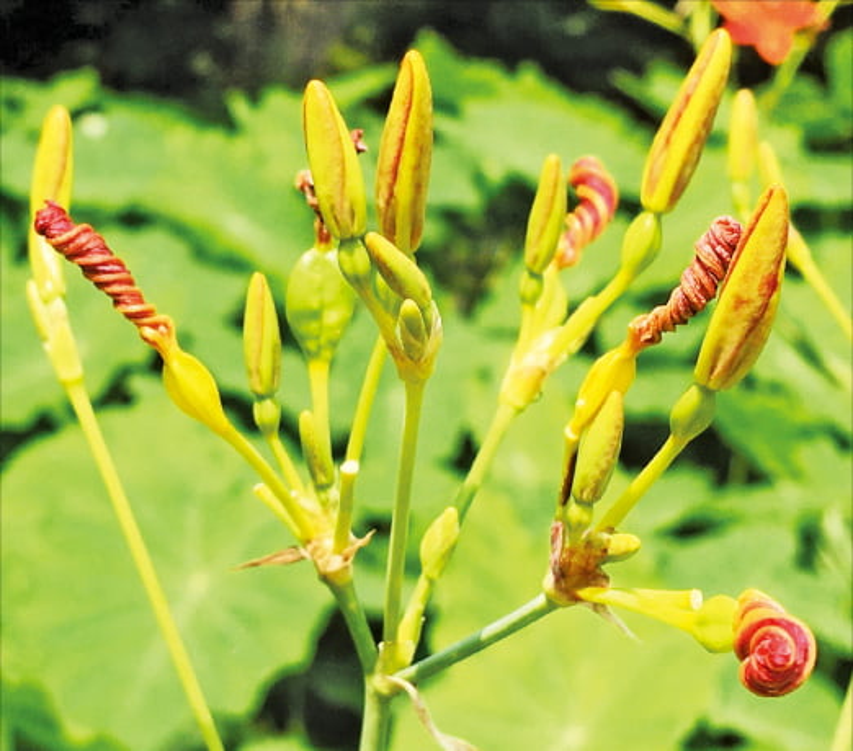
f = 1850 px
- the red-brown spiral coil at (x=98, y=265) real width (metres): 0.004
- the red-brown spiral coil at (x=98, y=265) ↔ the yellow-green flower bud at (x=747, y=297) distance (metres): 0.078
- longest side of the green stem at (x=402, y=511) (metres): 0.032
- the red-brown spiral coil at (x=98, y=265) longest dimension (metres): 0.020
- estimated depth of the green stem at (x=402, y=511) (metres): 0.228
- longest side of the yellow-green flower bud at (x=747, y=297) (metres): 0.023
